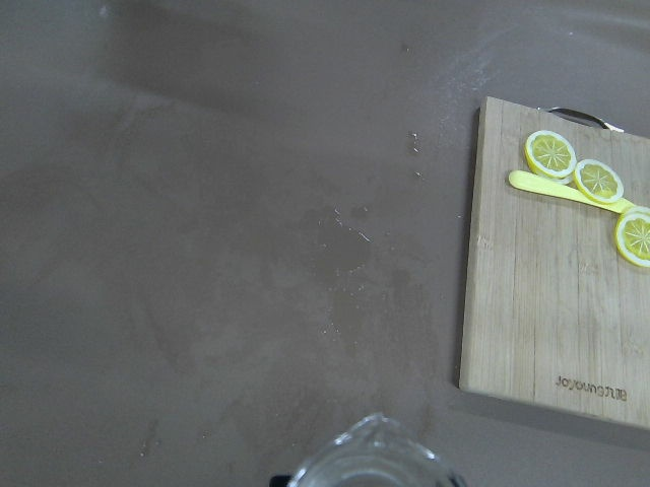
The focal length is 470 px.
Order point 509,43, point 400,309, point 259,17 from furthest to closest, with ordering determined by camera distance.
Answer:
1. point 509,43
2. point 259,17
3. point 400,309

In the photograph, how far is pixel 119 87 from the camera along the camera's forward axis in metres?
0.487

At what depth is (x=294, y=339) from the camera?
0.422 meters

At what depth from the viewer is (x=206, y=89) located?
0.503 meters

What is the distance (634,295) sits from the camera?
18.59 inches

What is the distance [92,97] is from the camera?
478 millimetres

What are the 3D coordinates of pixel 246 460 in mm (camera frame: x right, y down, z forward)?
(-65, 177, 380)

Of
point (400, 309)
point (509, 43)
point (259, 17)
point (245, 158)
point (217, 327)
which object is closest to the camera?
point (217, 327)

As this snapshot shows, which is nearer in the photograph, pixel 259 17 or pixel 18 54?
pixel 18 54

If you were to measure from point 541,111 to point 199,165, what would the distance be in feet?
1.282

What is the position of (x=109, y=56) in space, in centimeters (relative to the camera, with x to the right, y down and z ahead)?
(-23.1, -19.8, 49.9)

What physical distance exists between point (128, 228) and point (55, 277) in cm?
7.3

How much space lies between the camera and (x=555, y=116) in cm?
54.3

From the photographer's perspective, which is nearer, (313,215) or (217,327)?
(217,327)

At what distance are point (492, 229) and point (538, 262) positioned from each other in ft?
0.183

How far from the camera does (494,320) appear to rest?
44.1 cm

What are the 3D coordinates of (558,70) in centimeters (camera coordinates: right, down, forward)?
(29.5, -21.8, 59.6)

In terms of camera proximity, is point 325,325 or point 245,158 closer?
point 325,325

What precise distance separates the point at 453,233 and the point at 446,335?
10.7 cm

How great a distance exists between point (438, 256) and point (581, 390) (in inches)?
6.96

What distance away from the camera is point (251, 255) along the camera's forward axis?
444 mm

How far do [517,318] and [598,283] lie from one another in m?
0.101

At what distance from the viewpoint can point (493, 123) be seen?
20.68 inches
